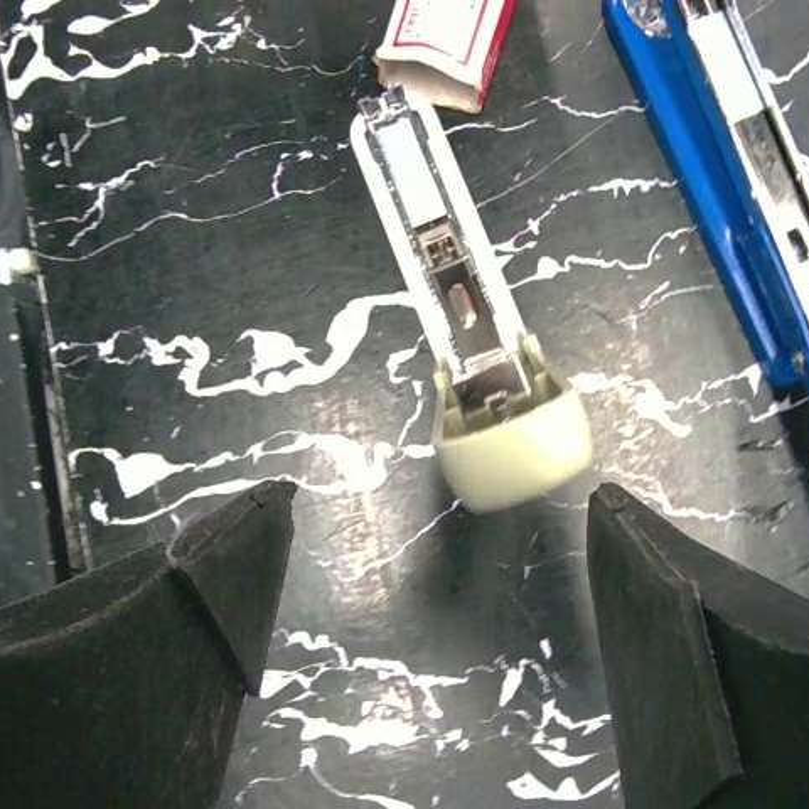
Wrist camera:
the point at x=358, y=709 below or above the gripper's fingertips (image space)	below
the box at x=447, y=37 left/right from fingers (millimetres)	2 right
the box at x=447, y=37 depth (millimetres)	229
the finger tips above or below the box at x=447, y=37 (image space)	below
